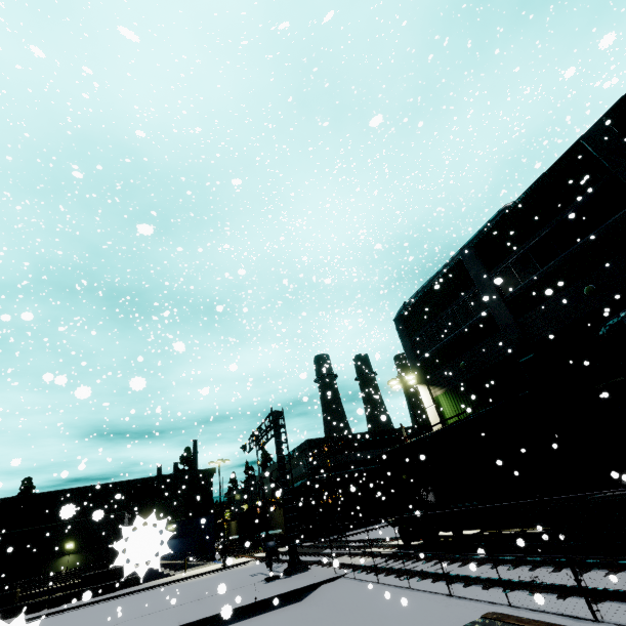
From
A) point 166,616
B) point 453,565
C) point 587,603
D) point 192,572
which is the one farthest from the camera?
point 192,572

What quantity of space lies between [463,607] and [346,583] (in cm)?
717

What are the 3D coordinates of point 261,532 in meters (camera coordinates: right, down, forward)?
(-6.97, 30.01, 44.76)

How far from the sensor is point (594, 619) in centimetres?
635

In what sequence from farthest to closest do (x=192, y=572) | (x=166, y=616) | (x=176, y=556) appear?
(x=176, y=556)
(x=192, y=572)
(x=166, y=616)

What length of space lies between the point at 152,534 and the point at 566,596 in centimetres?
1064

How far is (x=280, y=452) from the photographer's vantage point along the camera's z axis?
21.4m

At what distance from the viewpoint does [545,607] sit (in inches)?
287

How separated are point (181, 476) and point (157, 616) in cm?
3245

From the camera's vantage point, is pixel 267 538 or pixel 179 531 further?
pixel 179 531

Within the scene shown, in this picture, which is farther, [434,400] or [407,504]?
[434,400]

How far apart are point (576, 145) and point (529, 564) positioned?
17.5 meters

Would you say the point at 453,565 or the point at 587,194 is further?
the point at 587,194

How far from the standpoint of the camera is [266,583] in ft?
56.4

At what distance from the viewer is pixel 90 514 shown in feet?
130

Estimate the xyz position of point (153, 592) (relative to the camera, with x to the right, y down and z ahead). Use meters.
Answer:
(-12.49, 21.93, 25.61)

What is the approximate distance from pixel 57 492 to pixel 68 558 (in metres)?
10.6

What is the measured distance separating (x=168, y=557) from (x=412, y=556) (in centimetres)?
3852

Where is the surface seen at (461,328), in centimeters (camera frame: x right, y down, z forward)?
(963, 103, 2126)

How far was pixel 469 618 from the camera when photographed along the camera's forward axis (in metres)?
7.85

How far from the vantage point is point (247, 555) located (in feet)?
113

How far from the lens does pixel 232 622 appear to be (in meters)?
13.3

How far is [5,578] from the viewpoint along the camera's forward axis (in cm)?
2930
